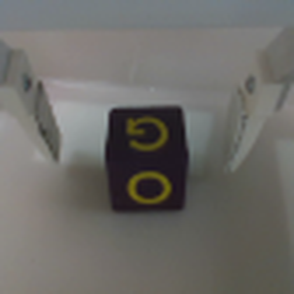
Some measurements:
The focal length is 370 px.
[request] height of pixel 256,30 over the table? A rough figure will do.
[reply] 37 millimeters
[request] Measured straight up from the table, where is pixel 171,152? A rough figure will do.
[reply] 36 millimeters
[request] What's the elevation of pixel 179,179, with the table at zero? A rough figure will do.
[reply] 25 millimeters
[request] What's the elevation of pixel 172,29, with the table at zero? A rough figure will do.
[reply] 36 millimeters
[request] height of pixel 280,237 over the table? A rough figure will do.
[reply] 0 millimeters
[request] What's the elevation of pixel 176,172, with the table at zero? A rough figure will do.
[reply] 29 millimeters
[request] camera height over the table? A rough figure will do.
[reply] 151 millimeters
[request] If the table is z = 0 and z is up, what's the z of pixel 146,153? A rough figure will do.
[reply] 36 millimeters
